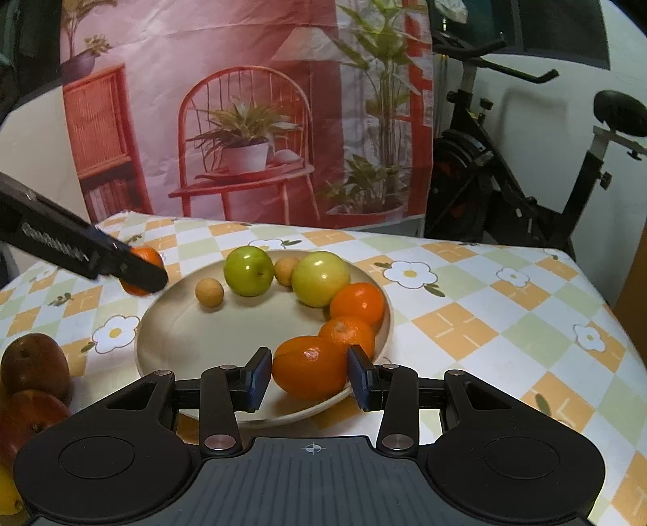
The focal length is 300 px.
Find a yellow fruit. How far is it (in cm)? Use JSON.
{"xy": [284, 265], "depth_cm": 27.5}
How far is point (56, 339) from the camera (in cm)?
23.5
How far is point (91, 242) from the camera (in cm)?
11.2
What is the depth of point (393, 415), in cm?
6.7
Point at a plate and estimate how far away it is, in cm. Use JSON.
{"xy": [187, 338], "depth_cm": 23.0}
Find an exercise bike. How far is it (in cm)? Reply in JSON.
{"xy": [477, 196], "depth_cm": 99.7}
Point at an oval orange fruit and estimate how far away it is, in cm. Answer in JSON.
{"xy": [308, 366], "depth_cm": 13.7}
